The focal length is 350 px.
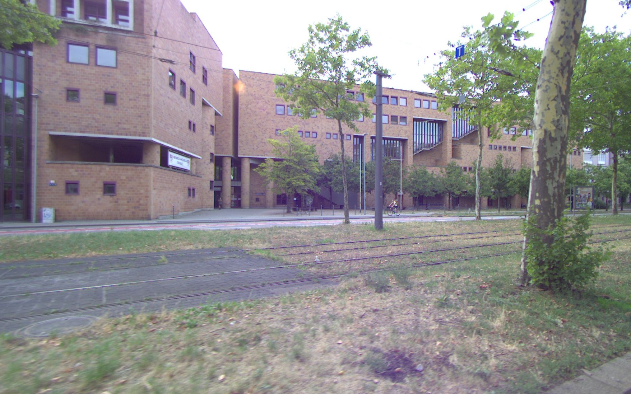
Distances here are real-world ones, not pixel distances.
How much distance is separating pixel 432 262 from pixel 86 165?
2780cm

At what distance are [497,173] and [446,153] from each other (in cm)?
2397

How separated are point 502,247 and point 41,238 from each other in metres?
13.6

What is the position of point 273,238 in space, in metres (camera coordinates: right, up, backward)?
(-1.44, -1.39, -12.34)

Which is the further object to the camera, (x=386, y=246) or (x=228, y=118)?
(x=228, y=118)

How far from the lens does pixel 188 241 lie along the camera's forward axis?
448 inches

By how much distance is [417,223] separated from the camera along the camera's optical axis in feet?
58.6

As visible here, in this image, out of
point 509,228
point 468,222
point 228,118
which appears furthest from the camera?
point 228,118

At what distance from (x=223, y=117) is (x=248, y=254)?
159ft

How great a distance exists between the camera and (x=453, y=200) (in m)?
60.2

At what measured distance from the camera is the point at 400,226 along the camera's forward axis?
16635mm

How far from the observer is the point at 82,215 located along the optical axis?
26886 millimetres

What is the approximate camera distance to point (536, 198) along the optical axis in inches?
190

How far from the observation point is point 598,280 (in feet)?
16.6

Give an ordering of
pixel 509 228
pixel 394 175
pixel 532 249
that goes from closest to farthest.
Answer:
pixel 532 249, pixel 509 228, pixel 394 175

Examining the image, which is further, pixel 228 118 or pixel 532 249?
pixel 228 118

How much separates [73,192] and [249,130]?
101 feet

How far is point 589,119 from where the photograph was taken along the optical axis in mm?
32603

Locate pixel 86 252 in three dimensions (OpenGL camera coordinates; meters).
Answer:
(-6.02, -1.40, -9.51)

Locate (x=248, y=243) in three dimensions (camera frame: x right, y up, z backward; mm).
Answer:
(-2069, -1391, -11108)

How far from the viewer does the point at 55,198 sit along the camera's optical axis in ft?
86.6

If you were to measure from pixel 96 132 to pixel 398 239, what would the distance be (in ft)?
82.3

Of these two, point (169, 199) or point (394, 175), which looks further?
point (394, 175)
